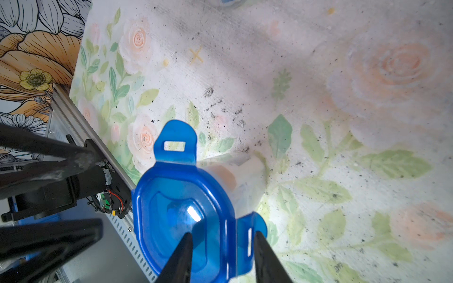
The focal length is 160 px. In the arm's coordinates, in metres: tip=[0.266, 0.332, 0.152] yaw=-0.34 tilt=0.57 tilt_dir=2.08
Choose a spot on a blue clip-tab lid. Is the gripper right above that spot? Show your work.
Blue clip-tab lid: pixel (176, 196)
Going straight down, the gripper lands at: (225, 234)
Offset right in the image ≈ -0.038 m
Offset up in the image ≈ 0.016 m
Image right, in the arm's axes = (cos(yaw), sin(yaw)) = (cos(-0.34), sin(-0.34)) = (0.943, -0.333)
Image up, in the arm's axes = (-sin(yaw), cos(yaw)) = (0.333, 0.943)
Move = offset right × image right + offset up × image up = -0.038 × (0.943, -0.333) + 0.016 × (0.333, 0.943) = (-0.031, 0.028) m
Goal = tip + move = (0.266, 0.332) + (-0.031, 0.028) = (0.235, 0.360) m
Distance to move = √((-0.031)² + 0.028²) = 0.042 m
Lined up (within 0.02 m)? 0.042 ≥ 0.02, so no
